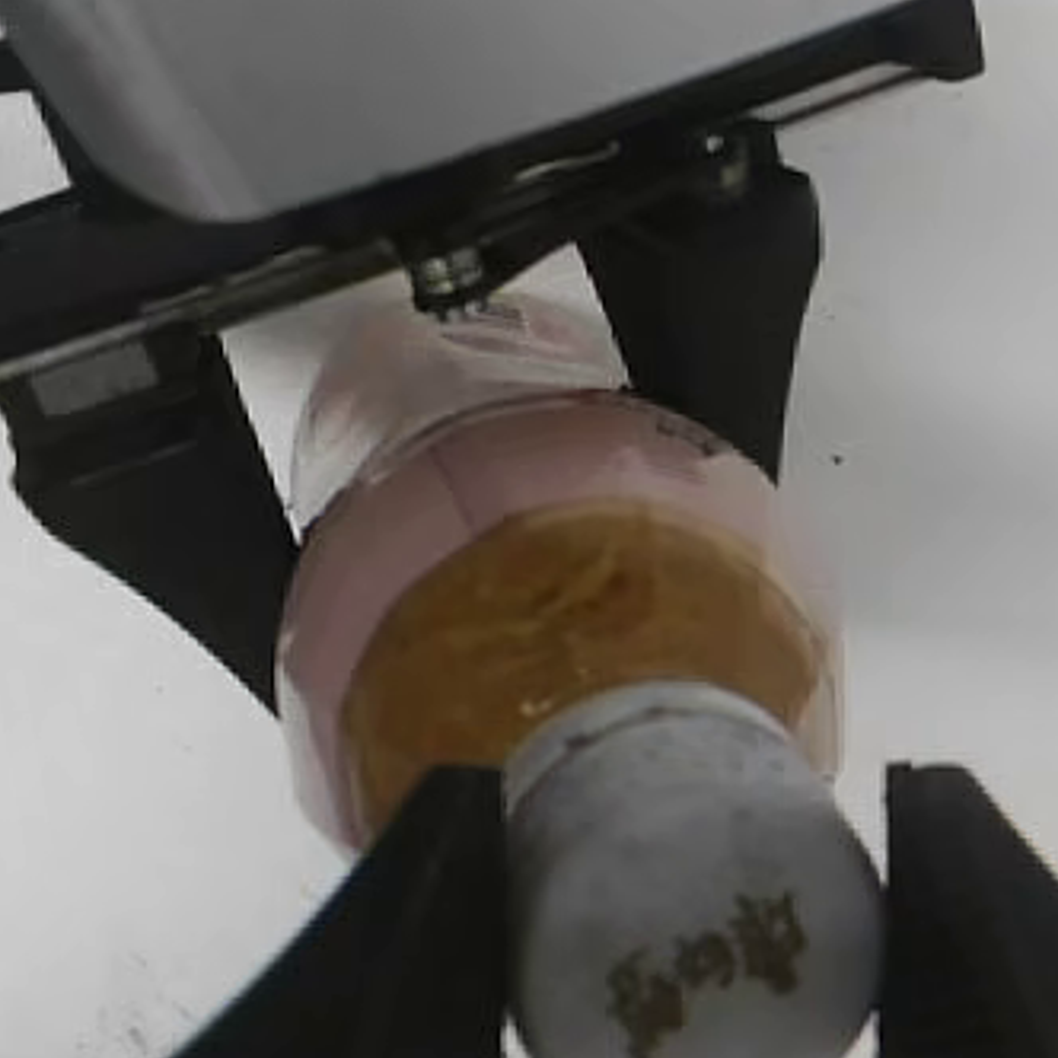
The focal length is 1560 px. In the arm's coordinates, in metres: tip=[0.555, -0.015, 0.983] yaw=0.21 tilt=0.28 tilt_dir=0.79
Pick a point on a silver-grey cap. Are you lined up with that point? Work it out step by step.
Silver-grey cap: pixel (693, 951)
Going straight down, the gripper lands at: (701, 888)
Gap right in the image ≈ -0.005 m
Gap up in the image ≈ 0.004 m
Image right, in the arm's axes = (cos(yaw), sin(yaw)) = (cos(0.21), sin(0.21)) = (0.978, 0.208)
Image up, in the arm's axes = (-sin(yaw), cos(yaw)) = (-0.208, 0.978)
Move = gap right * image right + gap up * image up = -0.005 * (0.978, 0.208) + 0.004 * (-0.208, 0.978) = (-0.006, 0.003) m
Goal = tip + move = (0.555, -0.015) + (-0.006, 0.003) = (0.549, -0.012) m
Length of the move = sqrt((-0.006)^2 + 0.003^2) = 0.007 m
Lined up (within 0.02 m)? 0.007 < 0.02, so yes
